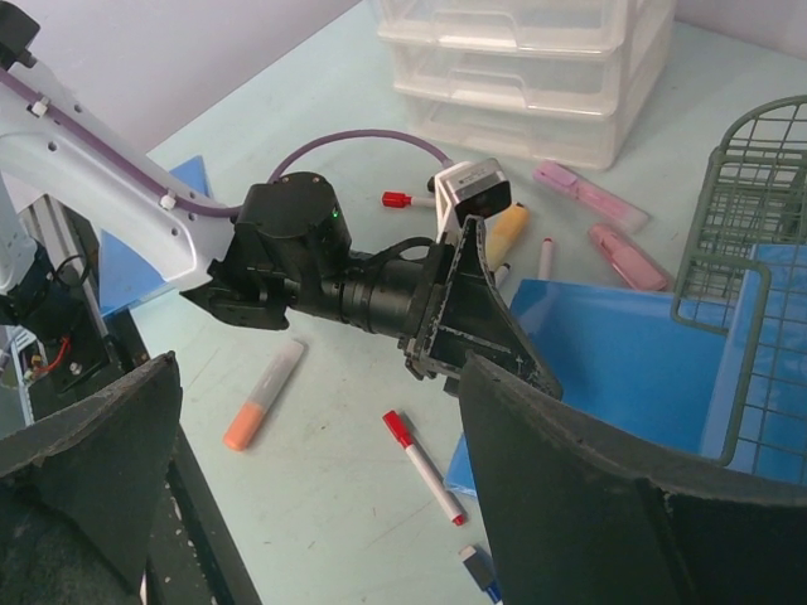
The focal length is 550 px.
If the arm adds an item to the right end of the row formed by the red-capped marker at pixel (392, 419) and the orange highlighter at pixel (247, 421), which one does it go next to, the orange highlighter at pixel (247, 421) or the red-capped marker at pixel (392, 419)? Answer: the red-capped marker
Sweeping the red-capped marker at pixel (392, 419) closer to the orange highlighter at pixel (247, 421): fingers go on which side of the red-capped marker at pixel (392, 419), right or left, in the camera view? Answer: right
